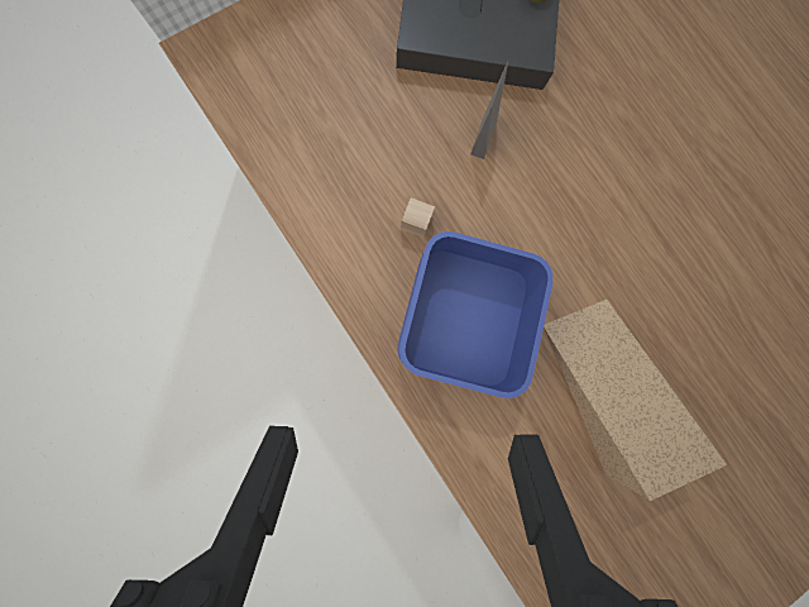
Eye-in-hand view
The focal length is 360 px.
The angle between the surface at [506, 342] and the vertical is 89 degrees.
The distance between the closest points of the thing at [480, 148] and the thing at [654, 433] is 7.3 inches.
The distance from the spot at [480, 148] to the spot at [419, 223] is 4.1 inches.
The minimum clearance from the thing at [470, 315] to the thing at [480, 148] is 4.1 inches.
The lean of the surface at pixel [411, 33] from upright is 90 degrees.
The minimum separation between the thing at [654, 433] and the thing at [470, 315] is 0.8 inches.
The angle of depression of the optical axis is 83 degrees.
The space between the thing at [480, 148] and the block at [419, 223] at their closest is 3.1 inches.
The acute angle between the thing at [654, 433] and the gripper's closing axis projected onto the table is 67 degrees.
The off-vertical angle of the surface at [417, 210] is 90 degrees.
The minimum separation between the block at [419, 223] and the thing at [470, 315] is 0.5 inches.
